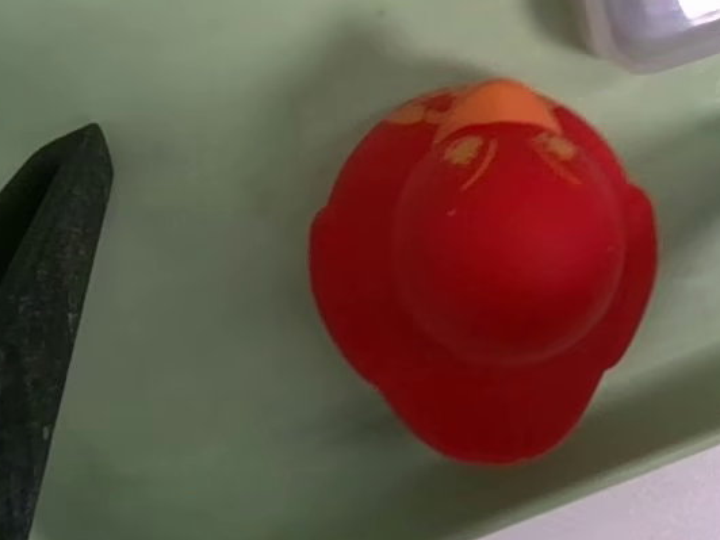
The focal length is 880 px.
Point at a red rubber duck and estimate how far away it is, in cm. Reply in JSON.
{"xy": [486, 226], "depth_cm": 8.7}
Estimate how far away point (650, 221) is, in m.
0.11
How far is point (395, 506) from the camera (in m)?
0.14
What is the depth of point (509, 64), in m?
0.12
